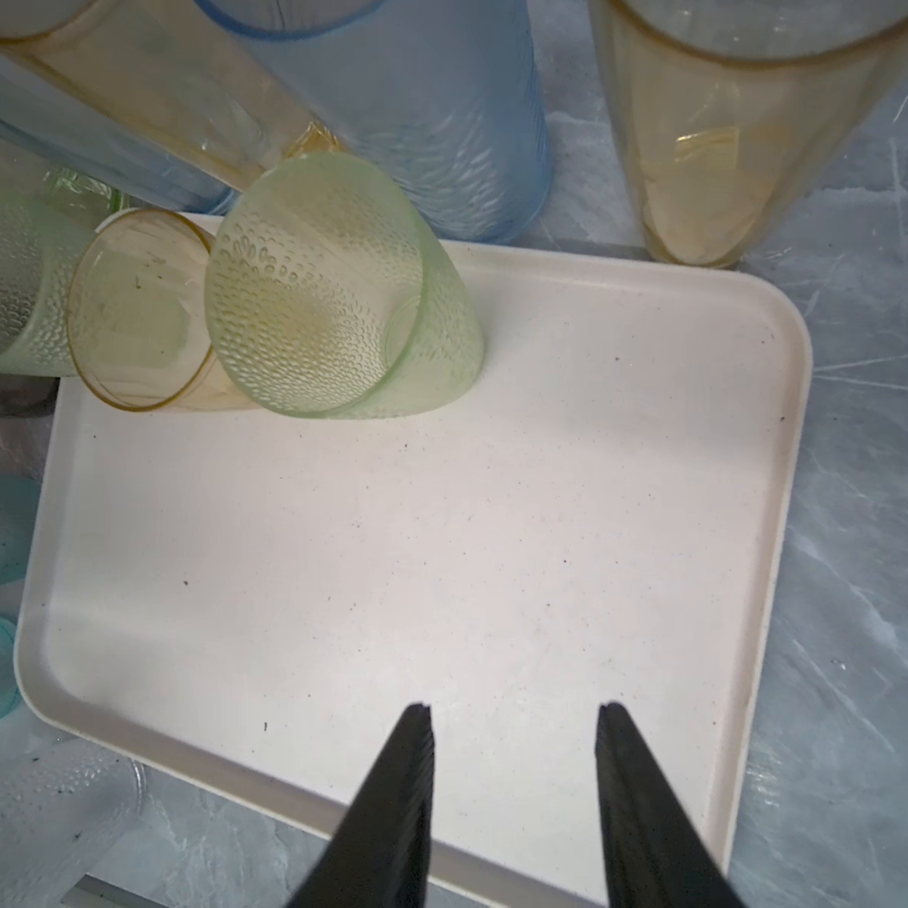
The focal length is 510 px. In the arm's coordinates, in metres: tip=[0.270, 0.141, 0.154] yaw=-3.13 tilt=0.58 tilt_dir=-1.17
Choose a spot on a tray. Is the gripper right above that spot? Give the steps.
Tray: pixel (512, 556)
Spot straight below the gripper: (592, 578)
Gap right in the image ≈ -0.037 m
Gap up in the image ≈ 0.008 m
Image right, in the arm's axes = (cos(yaw), sin(yaw)) = (cos(-3.13), sin(-3.13)) = (-1.000, -0.012)
Image up, in the arm's axes = (-sin(yaw), cos(yaw)) = (0.012, -1.000)
Move = gap right * image right + gap up * image up = -0.037 * (-1.000, -0.012) + 0.008 * (0.012, -1.000) = (0.037, -0.008) m
New position = tip + move = (0.270, 0.141) + (0.037, -0.008) = (0.307, 0.133) m
Distance to move = sqrt(0.037^2 + (-0.008)^2) = 0.038 m
Lined up (within 0.02 m)? 0.038 >= 0.02, so no
